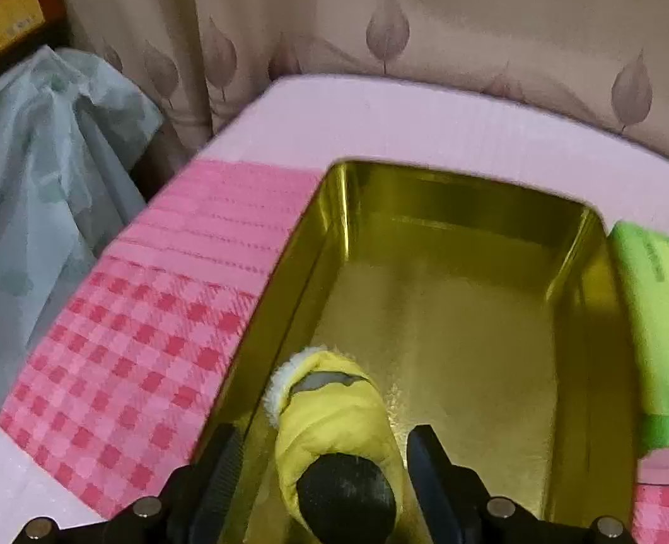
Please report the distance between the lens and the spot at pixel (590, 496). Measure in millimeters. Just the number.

130

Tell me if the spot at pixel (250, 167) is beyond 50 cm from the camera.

No.

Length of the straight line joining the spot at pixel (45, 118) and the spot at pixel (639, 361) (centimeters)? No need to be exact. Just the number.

80

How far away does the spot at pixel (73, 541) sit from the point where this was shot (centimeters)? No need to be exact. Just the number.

6

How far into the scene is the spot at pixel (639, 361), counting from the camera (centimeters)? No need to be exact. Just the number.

13

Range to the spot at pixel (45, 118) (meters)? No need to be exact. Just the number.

0.50

